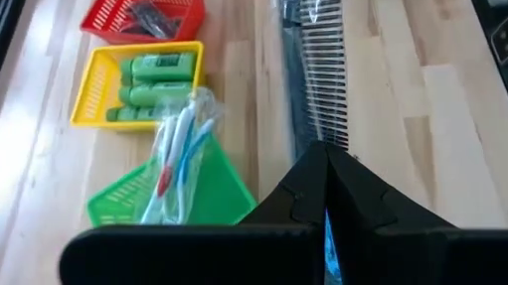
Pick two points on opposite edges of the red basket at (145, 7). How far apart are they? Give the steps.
Physical size ~ 16.8 cm
Edge pixels: (91, 7), (204, 7)
Size in the image = 204 - 91 = 113 px
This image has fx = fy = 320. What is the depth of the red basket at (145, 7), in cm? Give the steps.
Distance = focal length * physical size / size in the image = 320 * 16.8 / 113 = 47.6 cm
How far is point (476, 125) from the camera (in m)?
0.418
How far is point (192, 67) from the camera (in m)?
0.424
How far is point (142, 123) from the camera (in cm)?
40.6
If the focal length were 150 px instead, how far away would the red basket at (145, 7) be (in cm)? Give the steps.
Distance = focal length * physical size / size in the image = 150 * 16.8 / 113 = 22.3 cm
